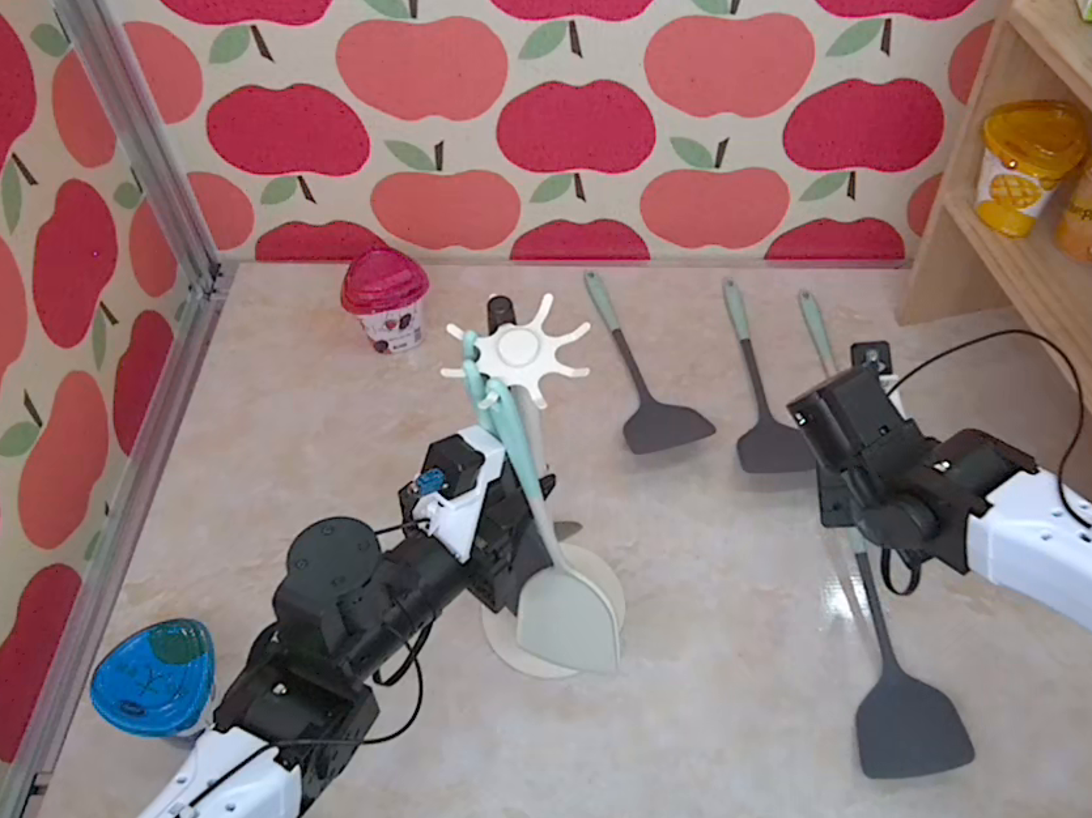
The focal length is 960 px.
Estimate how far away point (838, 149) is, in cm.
115.3
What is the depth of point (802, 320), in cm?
117.4
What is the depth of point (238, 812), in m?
0.531
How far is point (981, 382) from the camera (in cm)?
114.3
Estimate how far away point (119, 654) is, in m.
0.792
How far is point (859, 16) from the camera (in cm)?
101.6
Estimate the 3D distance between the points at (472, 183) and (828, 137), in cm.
43.3
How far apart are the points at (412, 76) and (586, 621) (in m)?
0.633
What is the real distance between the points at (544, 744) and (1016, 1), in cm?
77.8
